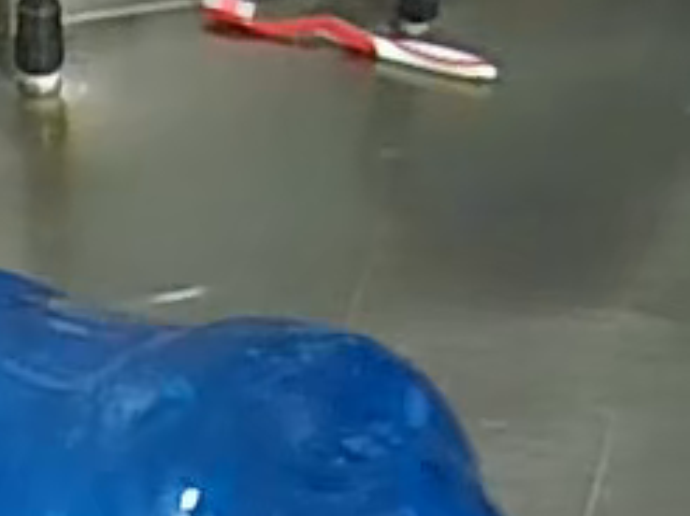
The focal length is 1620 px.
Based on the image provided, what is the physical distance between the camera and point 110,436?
13.24 inches

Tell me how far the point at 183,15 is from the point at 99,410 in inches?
30.10

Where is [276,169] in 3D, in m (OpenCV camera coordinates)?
(-0.048, -0.061, 1.139)

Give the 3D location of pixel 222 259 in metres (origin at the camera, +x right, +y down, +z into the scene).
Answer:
(-0.087, 0.001, 1.151)

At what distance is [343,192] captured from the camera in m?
1.147

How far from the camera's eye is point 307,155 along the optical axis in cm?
113.9

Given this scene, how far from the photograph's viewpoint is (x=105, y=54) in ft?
3.527

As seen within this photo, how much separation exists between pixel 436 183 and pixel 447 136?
0.032 metres

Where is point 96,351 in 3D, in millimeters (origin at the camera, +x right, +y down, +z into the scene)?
(-58, 22, 373)

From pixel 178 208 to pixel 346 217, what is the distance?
119mm

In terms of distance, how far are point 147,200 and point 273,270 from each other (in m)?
0.105

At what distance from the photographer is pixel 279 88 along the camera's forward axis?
111.8cm

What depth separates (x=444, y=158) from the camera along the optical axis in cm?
110.8

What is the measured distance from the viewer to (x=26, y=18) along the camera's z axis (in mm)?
946

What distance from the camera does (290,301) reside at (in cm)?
116.4

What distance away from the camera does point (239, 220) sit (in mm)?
1146
